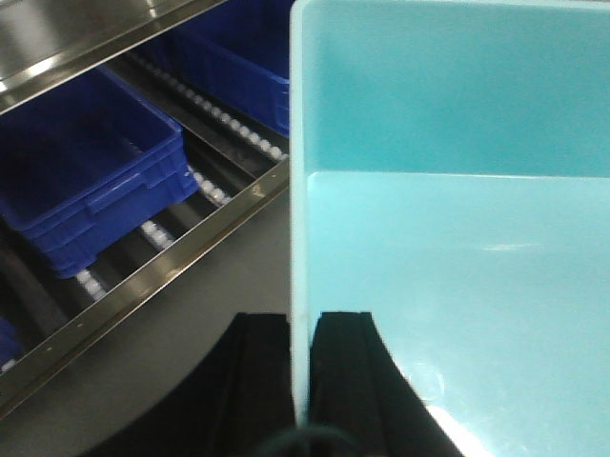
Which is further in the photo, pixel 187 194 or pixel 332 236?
pixel 187 194

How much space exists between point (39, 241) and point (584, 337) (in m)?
0.865

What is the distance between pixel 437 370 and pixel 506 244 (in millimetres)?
70

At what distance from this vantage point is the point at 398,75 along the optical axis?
21.3cm

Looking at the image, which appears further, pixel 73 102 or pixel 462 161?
pixel 73 102

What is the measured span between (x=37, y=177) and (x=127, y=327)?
1.255 feet

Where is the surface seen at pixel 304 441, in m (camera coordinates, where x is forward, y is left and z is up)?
(0.070, -0.002, -0.035)

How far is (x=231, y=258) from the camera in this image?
1159 mm

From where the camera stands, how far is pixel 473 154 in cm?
23.6

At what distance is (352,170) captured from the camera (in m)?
0.244

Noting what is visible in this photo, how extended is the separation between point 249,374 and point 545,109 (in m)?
0.201

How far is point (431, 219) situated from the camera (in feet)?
0.749

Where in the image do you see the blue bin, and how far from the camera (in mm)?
[457, 239], 223 mm

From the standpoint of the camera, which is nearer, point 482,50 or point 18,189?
point 482,50

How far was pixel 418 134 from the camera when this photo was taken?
9.01 inches

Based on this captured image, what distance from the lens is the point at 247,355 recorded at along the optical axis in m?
0.094

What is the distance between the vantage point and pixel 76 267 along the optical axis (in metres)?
0.972

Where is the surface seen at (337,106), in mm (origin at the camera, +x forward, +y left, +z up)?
(222, -21, 48)
